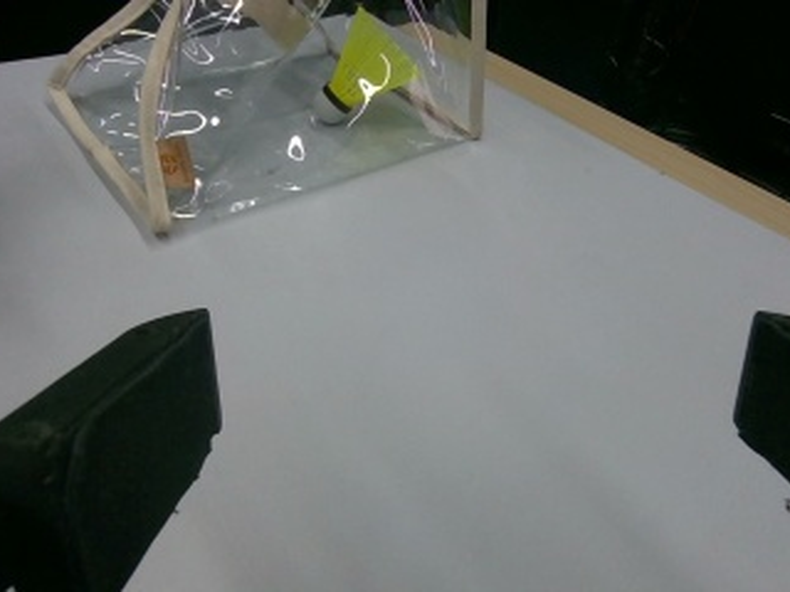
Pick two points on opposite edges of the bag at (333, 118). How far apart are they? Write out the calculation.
Actual span ~ 29.9 cm
Edge pixels: (62, 118), (480, 118)
Span in the image = 480 - 62 = 418 px
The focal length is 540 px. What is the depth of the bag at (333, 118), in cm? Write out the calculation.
Depth = focal length * actual span / span in the image = 540 * 29.9 / 418 = 38.6 cm
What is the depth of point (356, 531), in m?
0.198
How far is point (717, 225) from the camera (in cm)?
36.3
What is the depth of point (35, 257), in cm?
28.5
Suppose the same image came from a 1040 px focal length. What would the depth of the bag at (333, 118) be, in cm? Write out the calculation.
Depth = focal length * actual span / span in the image = 1040 * 29.9 / 418 = 74.4 cm
